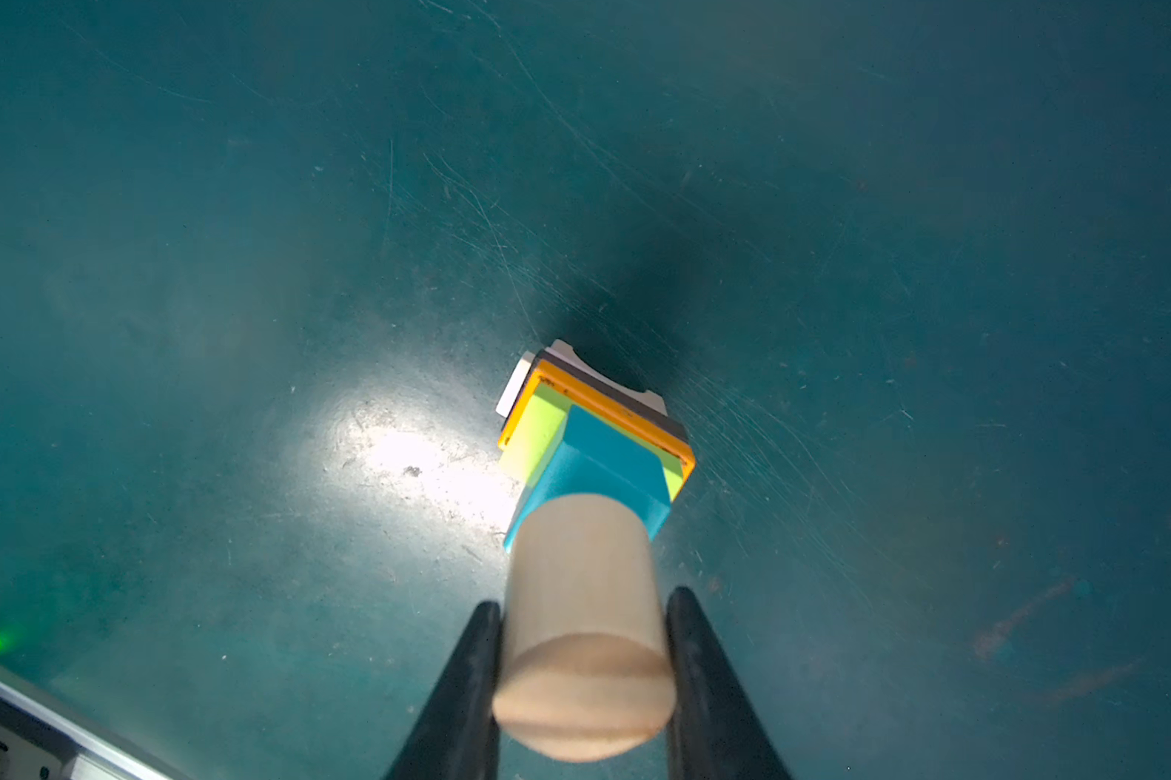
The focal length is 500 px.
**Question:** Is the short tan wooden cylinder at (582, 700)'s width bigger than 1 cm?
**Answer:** yes

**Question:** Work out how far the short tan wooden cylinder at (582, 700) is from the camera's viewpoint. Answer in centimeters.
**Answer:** 6.9 cm

